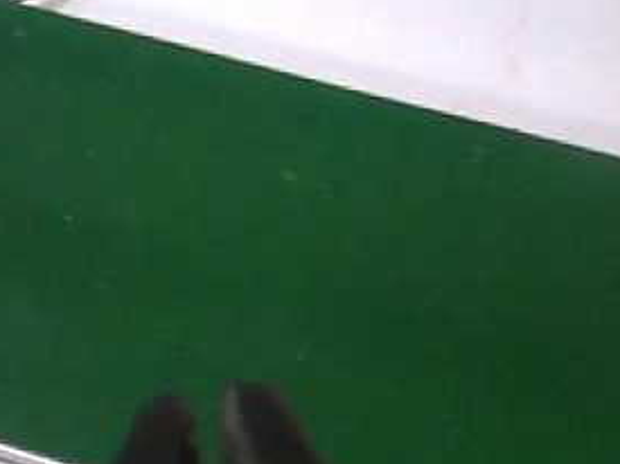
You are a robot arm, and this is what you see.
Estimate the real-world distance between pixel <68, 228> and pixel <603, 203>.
around 6.3 in
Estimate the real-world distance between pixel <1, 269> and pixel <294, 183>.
around 3.6 in
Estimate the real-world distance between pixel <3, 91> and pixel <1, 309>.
around 3.1 in
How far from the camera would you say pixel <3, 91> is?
around 13.5 in
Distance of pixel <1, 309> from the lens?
around 12.0 in
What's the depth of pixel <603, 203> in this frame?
around 13.4 in
